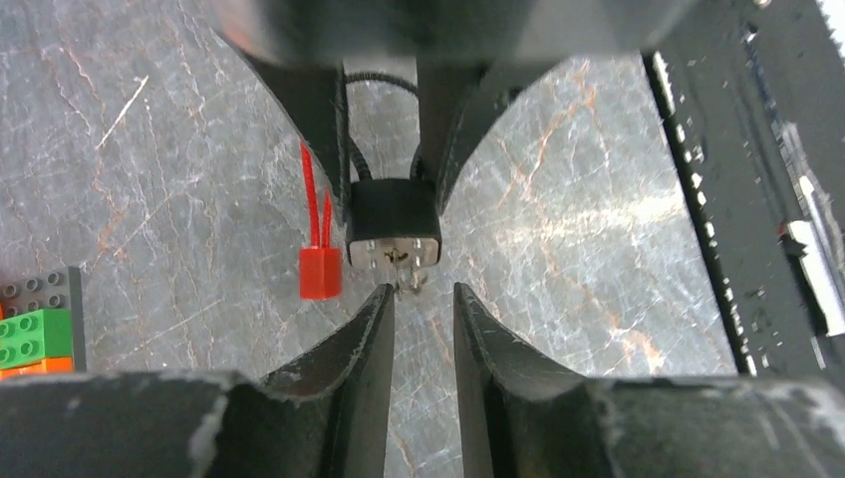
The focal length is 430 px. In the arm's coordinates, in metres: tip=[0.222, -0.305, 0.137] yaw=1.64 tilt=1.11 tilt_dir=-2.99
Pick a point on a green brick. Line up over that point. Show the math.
Green brick: pixel (36, 334)
Spot straight below the gripper: (459, 313)
Offset right in the image ≈ -0.265 m
Offset up in the image ≈ -0.012 m
Image right, in the arm's axes = (cos(yaw), sin(yaw)) = (cos(1.64), sin(1.64)) = (-0.069, 0.998)
Image up, in the arm's axes = (-sin(yaw), cos(yaw)) = (-0.998, -0.069)
Move = offset right × image right + offset up × image up = -0.265 × (-0.069, 0.998) + (-0.012) × (-0.998, -0.069) = (0.030, -0.264) m
Target = tip + move = (0.222, -0.305) + (0.030, -0.264) = (0.252, -0.569) m
Distance to move = √(0.030² + (-0.264)²) = 0.266 m
Already lined up (within 0.02 m)? 0.266 ≥ 0.02, so no
